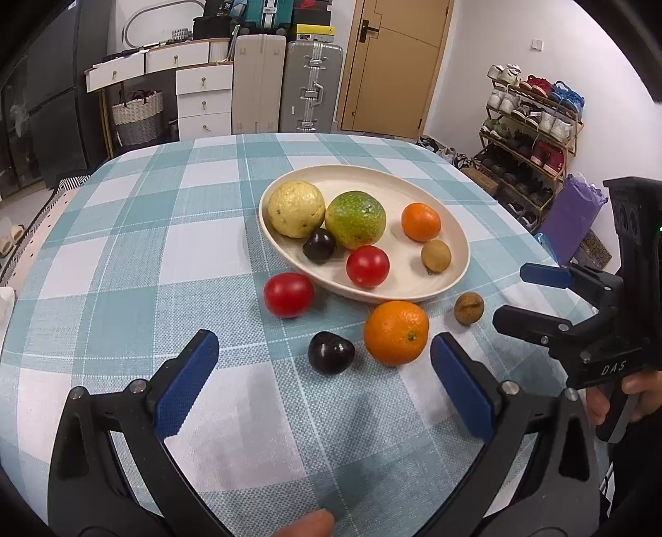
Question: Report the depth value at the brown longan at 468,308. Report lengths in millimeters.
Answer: roughly 165 mm

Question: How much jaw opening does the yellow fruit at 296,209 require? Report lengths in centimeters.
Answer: roughly 4.7 cm

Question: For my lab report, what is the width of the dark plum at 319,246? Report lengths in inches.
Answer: roughly 0.8 in

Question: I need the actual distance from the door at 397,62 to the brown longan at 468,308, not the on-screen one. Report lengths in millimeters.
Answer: roughly 2321 mm

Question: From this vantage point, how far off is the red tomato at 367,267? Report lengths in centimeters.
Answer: roughly 17.2 cm

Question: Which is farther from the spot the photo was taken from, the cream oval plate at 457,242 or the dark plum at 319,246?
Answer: the cream oval plate

